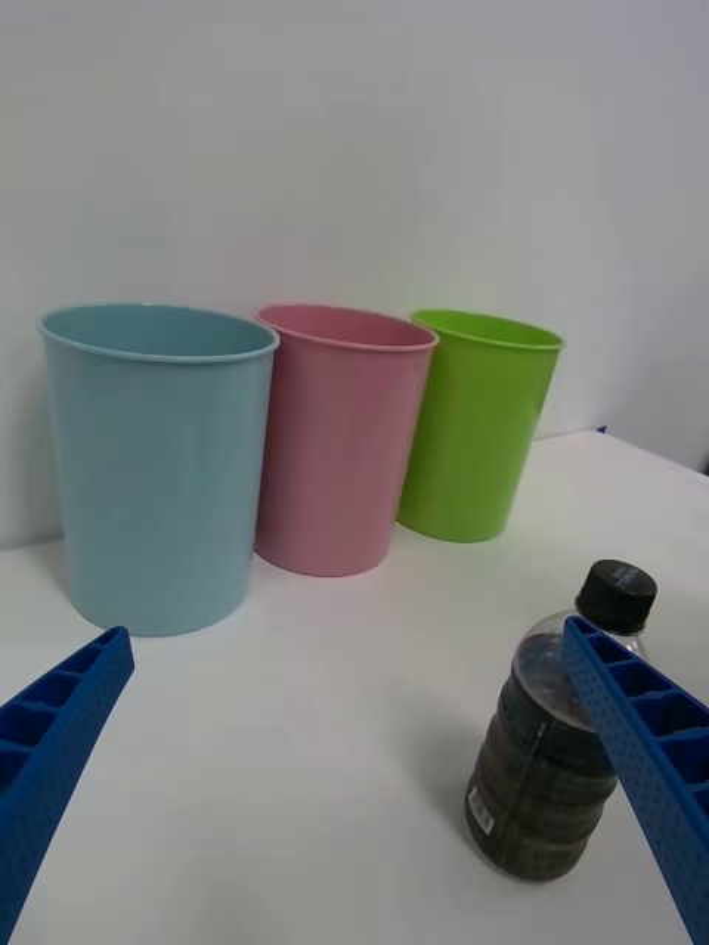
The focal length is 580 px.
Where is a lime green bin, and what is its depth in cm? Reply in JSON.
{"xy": [476, 421], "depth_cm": 56.7}
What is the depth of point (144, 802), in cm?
32.7
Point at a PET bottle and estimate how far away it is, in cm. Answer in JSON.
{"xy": [559, 731], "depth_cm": 27.3}
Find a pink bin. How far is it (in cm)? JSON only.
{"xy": [337, 437], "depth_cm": 47.4}
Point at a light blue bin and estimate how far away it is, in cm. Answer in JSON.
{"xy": [149, 462], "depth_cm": 36.7}
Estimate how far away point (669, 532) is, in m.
0.730
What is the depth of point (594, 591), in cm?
26.7
